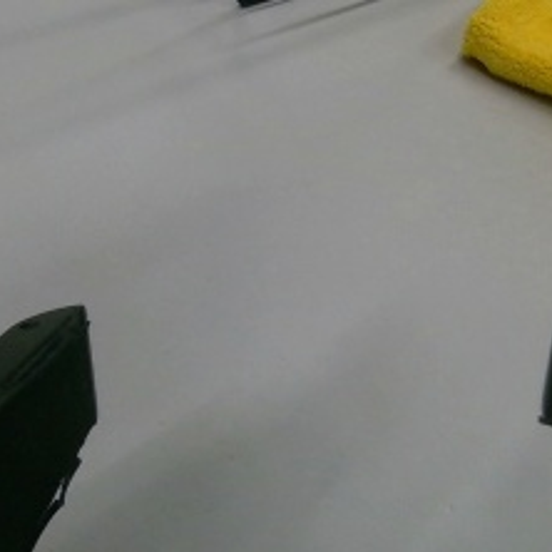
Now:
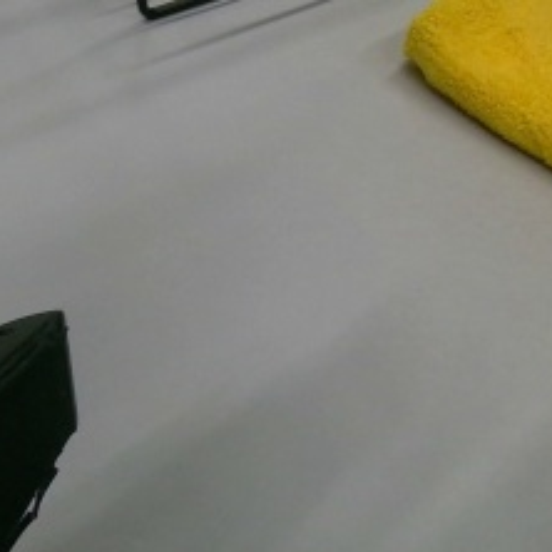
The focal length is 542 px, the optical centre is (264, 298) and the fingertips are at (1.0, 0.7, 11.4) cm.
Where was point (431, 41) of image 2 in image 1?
[491, 34]
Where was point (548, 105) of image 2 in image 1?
out of view
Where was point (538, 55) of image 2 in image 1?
out of view
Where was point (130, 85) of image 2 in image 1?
[228, 63]
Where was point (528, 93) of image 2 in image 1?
out of view
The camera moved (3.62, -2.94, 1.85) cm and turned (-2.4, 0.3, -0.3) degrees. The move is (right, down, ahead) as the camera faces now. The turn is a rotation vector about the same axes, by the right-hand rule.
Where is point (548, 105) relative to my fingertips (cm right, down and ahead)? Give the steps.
Same point in image 1: out of view, so can't triangulate
Estimated depth ≈ 19.3 cm
Right of the camera ≈ 10.2 cm
Down from the camera ≈ -7.0 cm
From the fingertips = (right, down, depth) − fingertips = (10.2, -7.0, 19.3) − (1.0, 0.7, 11.4) = (9.2, -7.7, 7.9) cm
If I closed now, would that point be between the fingertips? no
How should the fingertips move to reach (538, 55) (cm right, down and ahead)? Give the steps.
Same point in image 1: out of view, so can't triangulate
Estimated depth ≈ 21.1 cm
Right of the camera ≈ 10.8 cm
Down from the camera ≈ -9.6 cm
From the fingertips = (right, down, depth) − fingertips = (10.8, -9.6, 21.1) − (1.0, 0.7, 11.4) = (9.8, -10.3, 9.7) cm
If I closed now, would that point be between the fingertips? no
